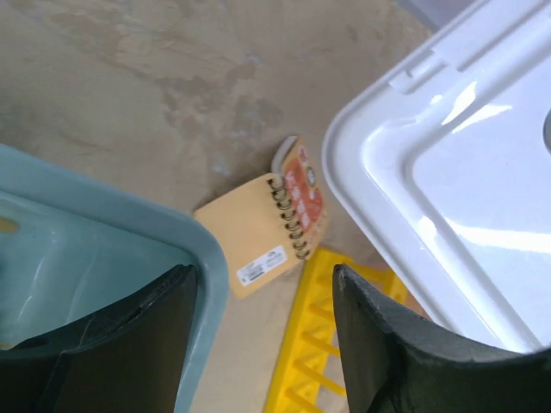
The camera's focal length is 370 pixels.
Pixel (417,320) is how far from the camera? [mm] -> 87
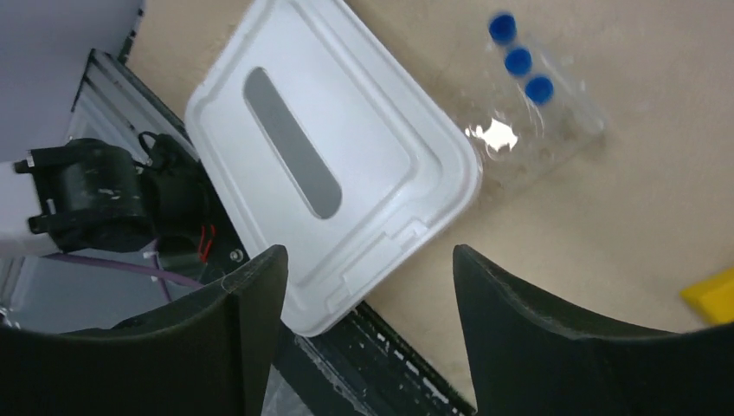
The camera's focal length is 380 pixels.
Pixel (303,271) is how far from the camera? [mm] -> 316
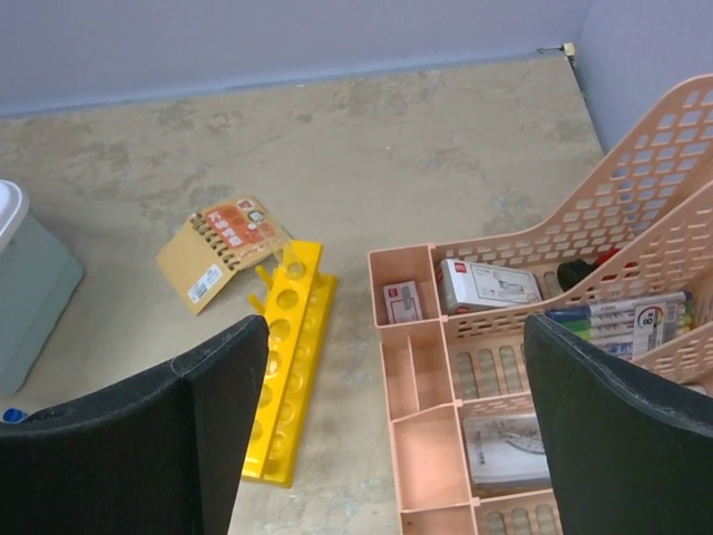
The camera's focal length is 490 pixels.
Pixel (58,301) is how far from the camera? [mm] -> 605
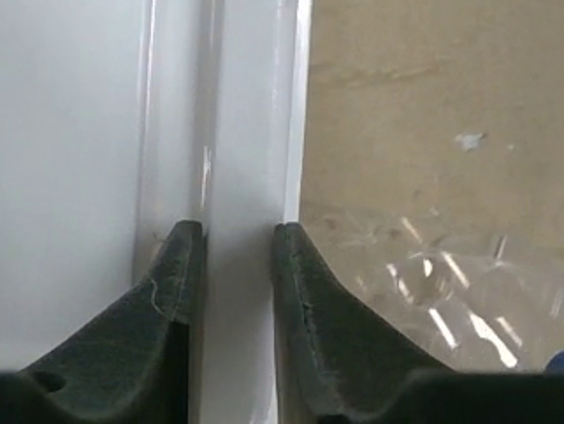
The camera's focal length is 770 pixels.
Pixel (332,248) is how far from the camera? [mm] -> 221
